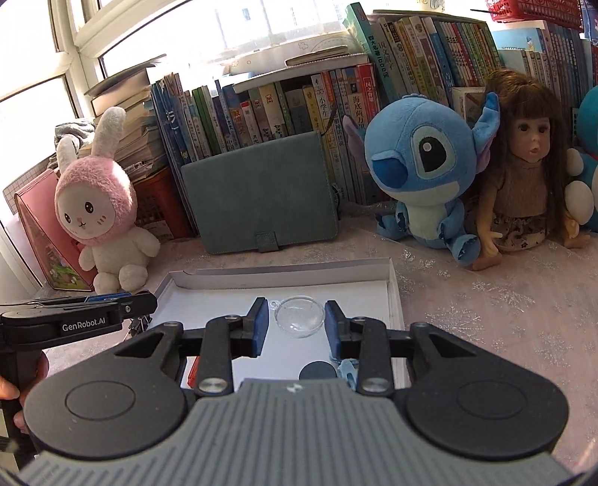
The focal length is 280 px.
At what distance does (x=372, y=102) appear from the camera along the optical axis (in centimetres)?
33.6

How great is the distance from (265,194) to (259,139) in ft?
0.36

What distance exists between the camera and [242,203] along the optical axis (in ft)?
1.29

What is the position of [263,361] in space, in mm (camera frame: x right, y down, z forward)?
(-31, 123, 257)

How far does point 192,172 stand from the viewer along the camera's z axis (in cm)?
39.0

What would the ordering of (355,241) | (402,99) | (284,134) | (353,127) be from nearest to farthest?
(402,99)
(353,127)
(355,241)
(284,134)

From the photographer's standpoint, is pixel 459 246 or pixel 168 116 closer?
pixel 459 246

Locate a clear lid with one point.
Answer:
(299,316)

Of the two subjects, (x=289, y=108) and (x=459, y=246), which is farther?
(x=289, y=108)

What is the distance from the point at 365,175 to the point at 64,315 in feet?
1.41

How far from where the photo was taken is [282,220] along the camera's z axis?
1.285ft

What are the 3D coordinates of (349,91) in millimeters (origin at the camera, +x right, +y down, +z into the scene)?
(79, -214, 363)

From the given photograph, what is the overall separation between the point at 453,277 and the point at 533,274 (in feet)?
0.37

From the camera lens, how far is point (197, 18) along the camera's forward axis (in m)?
0.49

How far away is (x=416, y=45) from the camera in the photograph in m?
0.32

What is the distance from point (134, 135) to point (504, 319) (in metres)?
0.57

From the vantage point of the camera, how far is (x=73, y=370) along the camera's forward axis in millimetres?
48

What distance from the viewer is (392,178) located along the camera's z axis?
27.9cm
